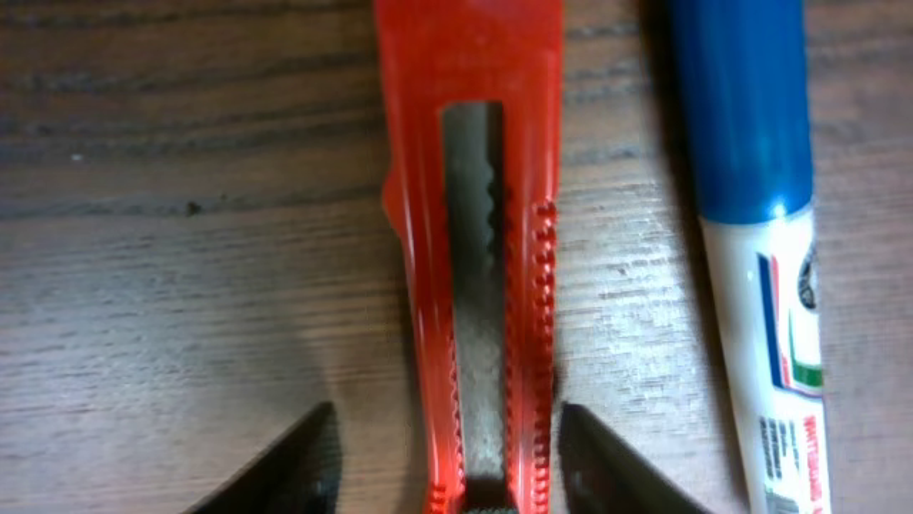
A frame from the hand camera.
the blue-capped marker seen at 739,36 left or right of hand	right
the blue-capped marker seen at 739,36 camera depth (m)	0.056
